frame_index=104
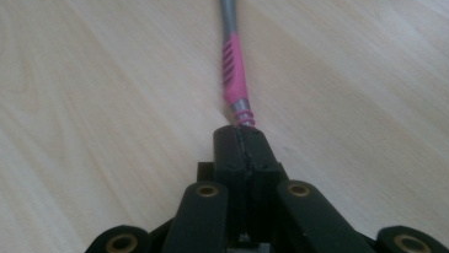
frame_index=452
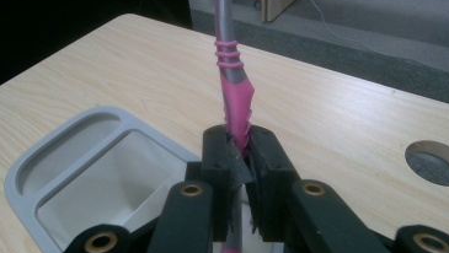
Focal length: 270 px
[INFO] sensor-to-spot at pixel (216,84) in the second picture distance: 13.8 inches
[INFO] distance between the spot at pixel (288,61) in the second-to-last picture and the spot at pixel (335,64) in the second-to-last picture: 1.0 inches
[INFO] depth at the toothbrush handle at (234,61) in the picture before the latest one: 5.6 inches
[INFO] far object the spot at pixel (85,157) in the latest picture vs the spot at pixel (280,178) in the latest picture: the spot at pixel (85,157) in the latest picture
